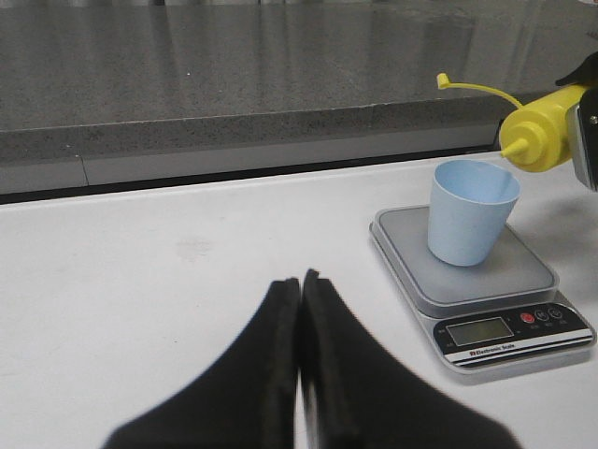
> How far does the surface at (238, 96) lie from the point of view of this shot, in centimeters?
62.0 cm.
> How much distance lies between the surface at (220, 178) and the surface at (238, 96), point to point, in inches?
4.5 in.
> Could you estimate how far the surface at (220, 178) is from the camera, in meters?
0.635 m.
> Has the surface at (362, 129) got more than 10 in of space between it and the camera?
Yes.
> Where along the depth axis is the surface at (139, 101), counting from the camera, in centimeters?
59.7 cm.
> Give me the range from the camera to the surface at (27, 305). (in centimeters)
43.7 cm.
